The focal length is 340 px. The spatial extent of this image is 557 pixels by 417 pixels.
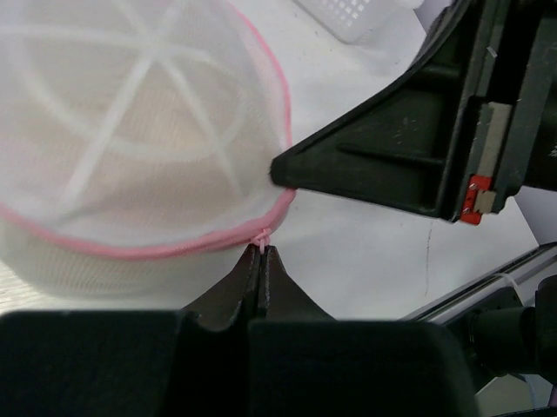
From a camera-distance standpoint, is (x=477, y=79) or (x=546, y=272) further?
(x=546, y=272)

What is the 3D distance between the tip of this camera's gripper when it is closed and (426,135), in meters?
0.092

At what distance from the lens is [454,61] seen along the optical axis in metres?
0.149

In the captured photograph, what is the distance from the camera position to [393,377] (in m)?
0.030

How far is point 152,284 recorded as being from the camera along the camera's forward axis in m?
0.182

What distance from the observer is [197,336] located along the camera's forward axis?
0.136 ft

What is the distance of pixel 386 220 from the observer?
388 mm

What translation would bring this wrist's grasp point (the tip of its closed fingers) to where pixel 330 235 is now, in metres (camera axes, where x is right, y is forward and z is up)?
(0.059, 0.195, -0.008)

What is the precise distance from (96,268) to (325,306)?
0.208 meters

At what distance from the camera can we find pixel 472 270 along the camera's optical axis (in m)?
0.424

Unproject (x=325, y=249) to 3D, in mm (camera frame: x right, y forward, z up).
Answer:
(47, 335, -38)

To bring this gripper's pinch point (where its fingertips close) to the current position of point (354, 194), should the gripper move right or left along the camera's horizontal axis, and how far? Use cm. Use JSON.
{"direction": "right", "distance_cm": 4.3}

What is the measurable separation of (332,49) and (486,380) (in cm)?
43.8

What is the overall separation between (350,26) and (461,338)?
1.319ft

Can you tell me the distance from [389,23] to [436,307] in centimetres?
45.9

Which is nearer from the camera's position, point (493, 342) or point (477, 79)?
point (477, 79)

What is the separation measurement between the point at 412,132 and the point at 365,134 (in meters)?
0.021

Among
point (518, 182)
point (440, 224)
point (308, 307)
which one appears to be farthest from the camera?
point (440, 224)

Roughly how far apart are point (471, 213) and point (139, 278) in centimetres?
16.1

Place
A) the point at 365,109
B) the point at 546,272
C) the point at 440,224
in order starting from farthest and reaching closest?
the point at 546,272 > the point at 440,224 > the point at 365,109

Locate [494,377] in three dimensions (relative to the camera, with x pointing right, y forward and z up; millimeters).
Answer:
(232, 359, -178)

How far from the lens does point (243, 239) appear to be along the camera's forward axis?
4.40 inches

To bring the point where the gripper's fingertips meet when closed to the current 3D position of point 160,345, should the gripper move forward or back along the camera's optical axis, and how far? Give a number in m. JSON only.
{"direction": "back", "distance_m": 0.117}

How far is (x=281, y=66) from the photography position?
402mm

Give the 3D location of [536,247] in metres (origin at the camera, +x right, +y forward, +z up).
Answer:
(0.395, 0.513, -0.056)

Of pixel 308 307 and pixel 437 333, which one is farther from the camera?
pixel 308 307

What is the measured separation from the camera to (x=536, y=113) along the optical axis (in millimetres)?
129
